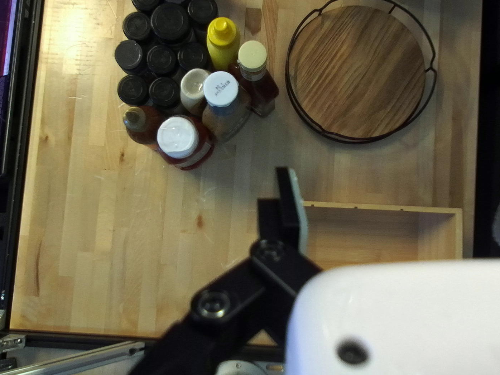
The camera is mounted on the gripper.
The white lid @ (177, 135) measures 2.2 inches across.
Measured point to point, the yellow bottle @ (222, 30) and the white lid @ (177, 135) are 6.0 inches apart.
